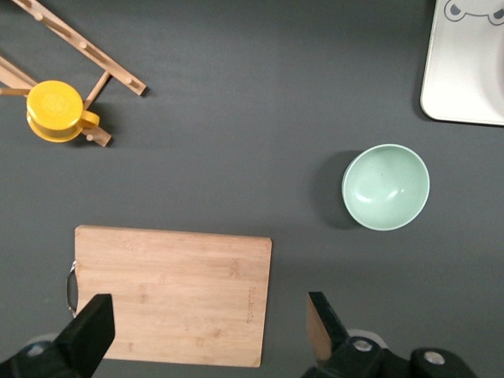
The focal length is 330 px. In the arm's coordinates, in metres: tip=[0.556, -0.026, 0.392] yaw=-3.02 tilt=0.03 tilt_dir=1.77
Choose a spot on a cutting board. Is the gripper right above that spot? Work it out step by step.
Cutting board: at (189, 291)
Where the gripper would land: (225, 198)
Error right in the image ~ -0.067 m
Error up in the image ~ -0.158 m
Image right, in the arm's axes = (cos(yaw), sin(yaw)) = (cos(-3.02), sin(-3.02)) = (-0.993, -0.121)
Image up, in the arm's axes = (-sin(yaw), cos(yaw)) = (0.121, -0.993)
Move = error right * image right + error up * image up = -0.067 * (-0.993, -0.121) + (-0.158) * (0.121, -0.993) = (0.047, 0.165) m
Goal = tip + move = (0.556, -0.026) + (0.047, 0.165) = (0.603, 0.139) m
Length of the move = sqrt(0.047**2 + 0.165**2) = 0.172 m
Lined up (within 0.02 m)? 0.172 >= 0.02, so no
